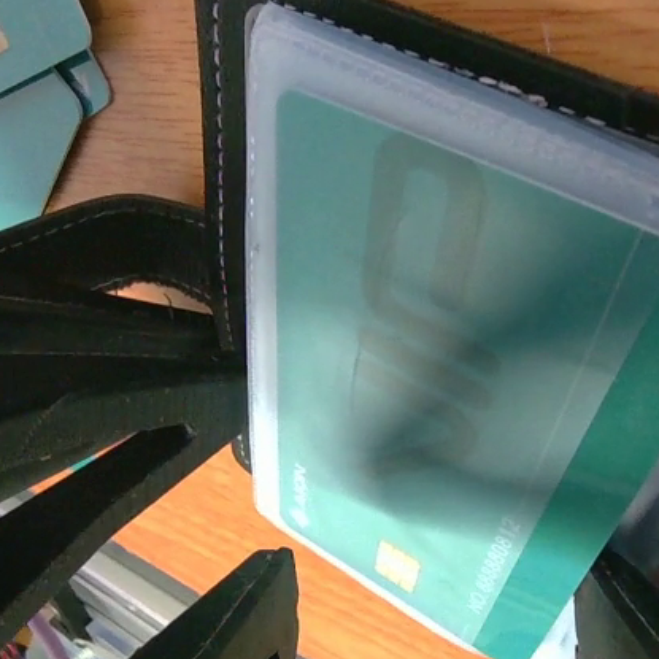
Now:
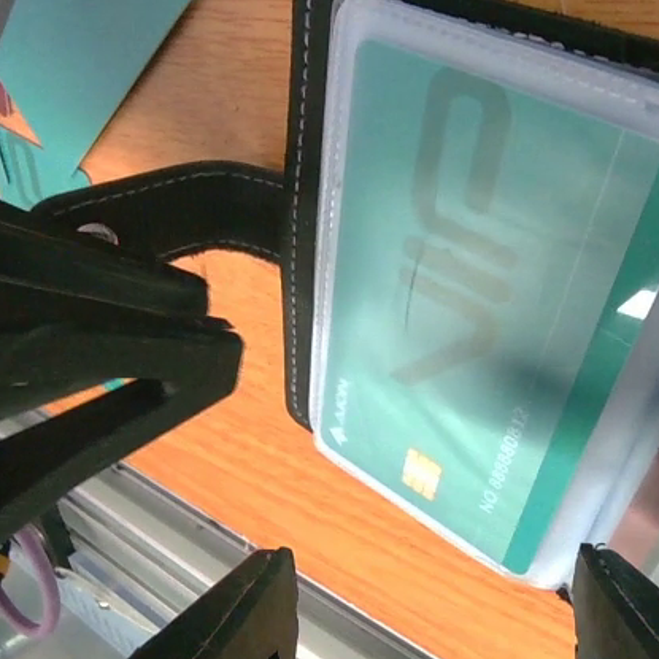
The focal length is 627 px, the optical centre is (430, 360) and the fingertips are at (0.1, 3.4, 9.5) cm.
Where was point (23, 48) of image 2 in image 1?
out of view
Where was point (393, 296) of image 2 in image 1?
[346, 385]
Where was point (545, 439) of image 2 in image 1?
[540, 549]
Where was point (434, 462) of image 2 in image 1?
[411, 558]
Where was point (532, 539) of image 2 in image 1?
[530, 641]
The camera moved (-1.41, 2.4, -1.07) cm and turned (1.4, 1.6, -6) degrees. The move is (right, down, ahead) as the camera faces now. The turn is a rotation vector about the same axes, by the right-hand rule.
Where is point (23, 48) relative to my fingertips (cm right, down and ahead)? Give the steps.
Match in image 1: out of view, so can't triangulate
Depth: about 15.8 cm
Right of the camera: about -10.4 cm
Down from the camera: about -8.0 cm
Offset = (right, down, depth) - fingertips = (-10.4, -8.0, 15.8) - (0.1, 3.4, 9.5) = (-10.5, -11.4, 6.3) cm
Between the fingers? no
